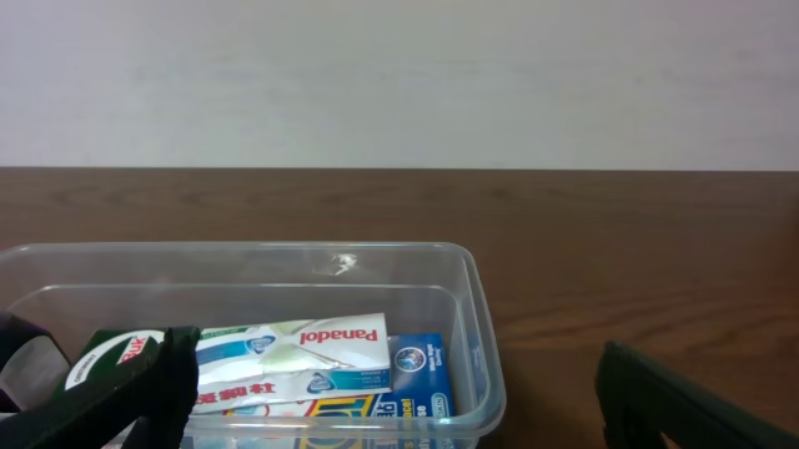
**Question:** Is the container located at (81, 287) beyond where the jaws end up after a 10 in advance along their pointing direction? True or false?
**Answer:** False.

**Question:** Would a 2.1 in advance of the TCP along its approach vector fall short of the dark bottle? True or false?
**Answer:** True.

**Question:** Sideways, where's the dark bottle compared to the fingertips (inches)? Just the number. Positive means right.
**Answer:** -8.5

**Question:** You're trying to reach the container. Move left or right?
**Answer:** left

